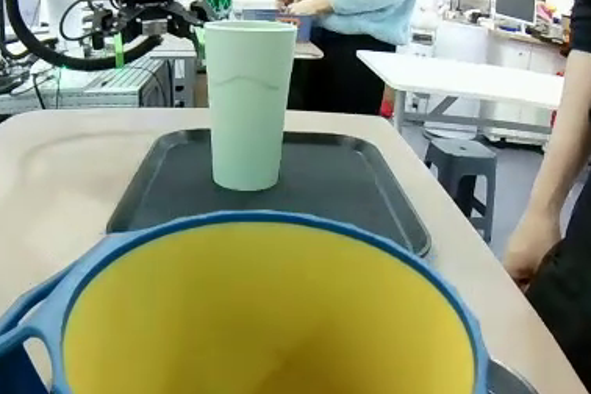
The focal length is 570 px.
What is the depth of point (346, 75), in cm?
179.6
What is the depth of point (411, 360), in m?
0.115
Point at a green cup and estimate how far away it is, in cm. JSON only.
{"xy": [250, 55], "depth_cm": 47.8}
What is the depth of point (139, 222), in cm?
48.6
